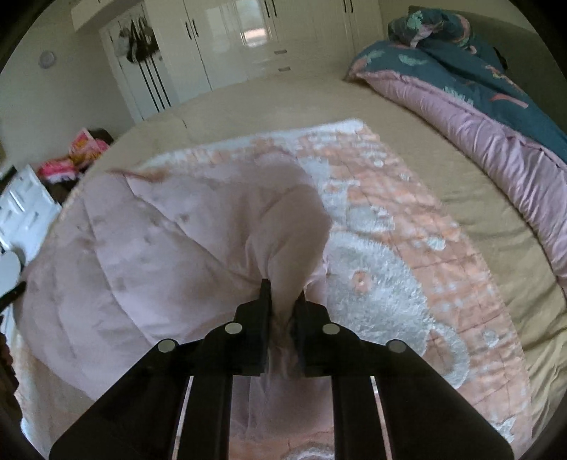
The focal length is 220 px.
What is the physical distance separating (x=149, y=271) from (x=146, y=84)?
3290 millimetres

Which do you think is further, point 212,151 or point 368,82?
point 368,82

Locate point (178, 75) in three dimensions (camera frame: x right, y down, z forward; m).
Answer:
(-1.118, -1.686, 1.679)

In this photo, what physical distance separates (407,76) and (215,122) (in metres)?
0.622

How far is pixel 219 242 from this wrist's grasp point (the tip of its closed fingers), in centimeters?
7.7

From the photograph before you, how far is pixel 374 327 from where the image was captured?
170 mm

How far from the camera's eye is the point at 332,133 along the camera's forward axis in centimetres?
41.9

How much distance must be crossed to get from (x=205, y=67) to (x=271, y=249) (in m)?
2.460

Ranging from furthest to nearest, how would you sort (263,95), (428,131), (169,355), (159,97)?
(159,97) → (263,95) → (428,131) → (169,355)

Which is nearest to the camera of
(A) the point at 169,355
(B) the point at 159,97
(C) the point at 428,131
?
(A) the point at 169,355

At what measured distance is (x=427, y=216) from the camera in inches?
9.45

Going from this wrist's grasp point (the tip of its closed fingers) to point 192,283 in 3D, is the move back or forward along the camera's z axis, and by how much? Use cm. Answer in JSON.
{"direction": "forward", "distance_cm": 3.3}

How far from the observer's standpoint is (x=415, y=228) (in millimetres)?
232

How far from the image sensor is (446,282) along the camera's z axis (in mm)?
178

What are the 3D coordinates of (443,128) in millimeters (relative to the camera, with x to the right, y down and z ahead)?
(382, -244, 363)

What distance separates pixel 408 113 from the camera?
1.611ft

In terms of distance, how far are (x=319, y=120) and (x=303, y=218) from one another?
1.467ft

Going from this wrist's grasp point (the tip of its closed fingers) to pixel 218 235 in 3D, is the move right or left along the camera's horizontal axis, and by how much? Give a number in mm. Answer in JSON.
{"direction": "left", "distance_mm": 55}

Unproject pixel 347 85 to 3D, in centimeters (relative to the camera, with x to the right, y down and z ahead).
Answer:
(28.5, -64.4, 76.0)

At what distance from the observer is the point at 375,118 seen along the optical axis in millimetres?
475

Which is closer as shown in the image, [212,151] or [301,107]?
[212,151]

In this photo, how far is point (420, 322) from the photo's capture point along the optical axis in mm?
161

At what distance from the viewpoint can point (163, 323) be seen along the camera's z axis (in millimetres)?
144

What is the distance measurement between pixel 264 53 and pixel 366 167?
221.1 centimetres

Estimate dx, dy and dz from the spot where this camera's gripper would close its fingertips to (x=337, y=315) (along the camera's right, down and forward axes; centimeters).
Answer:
(5.0, 4.0, 5.6)

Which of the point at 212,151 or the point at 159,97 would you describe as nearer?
the point at 212,151

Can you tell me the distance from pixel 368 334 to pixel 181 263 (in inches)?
6.90
